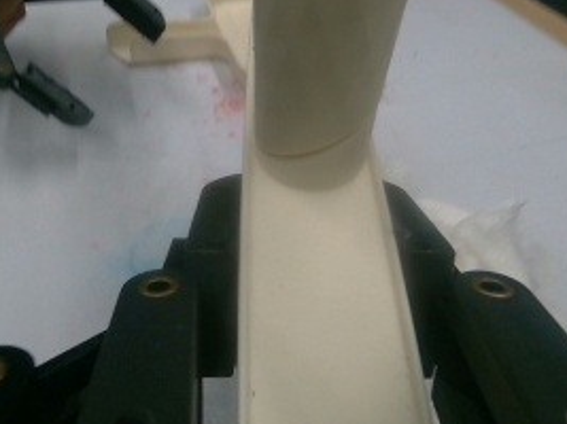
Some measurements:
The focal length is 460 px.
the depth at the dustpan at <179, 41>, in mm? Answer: 332
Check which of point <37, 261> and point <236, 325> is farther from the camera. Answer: point <37, 261>
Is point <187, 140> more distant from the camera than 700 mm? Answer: Nope
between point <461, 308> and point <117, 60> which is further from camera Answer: point <117, 60>
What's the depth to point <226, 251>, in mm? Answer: 81
